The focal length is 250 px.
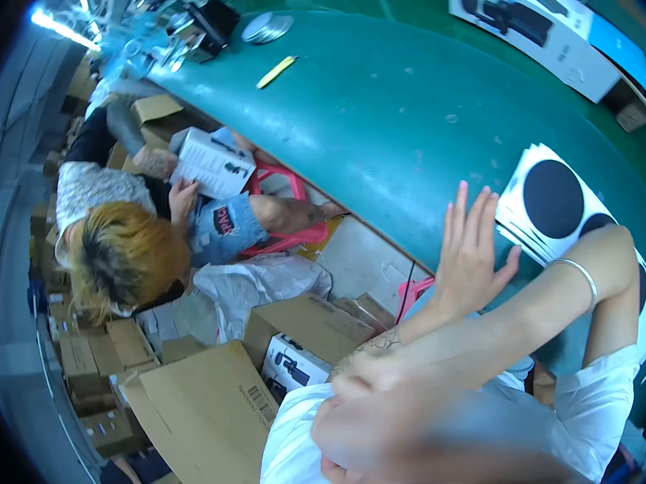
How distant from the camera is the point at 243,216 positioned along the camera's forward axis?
2.205 feet

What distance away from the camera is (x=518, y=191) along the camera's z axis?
0.216 meters

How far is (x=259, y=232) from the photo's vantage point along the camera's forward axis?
2.282ft

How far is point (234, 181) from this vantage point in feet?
2.331

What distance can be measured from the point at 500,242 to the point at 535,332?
0.181m

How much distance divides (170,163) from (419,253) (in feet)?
2.042

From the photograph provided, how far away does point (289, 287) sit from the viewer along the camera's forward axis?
2.729 ft

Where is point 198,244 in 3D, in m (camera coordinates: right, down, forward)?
(-0.377, 0.008, 0.686)

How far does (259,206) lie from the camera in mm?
677

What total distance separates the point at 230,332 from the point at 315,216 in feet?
1.608

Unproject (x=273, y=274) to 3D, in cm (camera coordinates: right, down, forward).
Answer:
(-16.5, 10.8, 81.5)

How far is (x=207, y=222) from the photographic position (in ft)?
2.273

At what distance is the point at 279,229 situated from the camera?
760 millimetres

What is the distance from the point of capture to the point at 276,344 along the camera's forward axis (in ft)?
2.249

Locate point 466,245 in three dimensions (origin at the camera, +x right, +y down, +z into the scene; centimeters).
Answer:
(15.2, 0.4, 23.2)
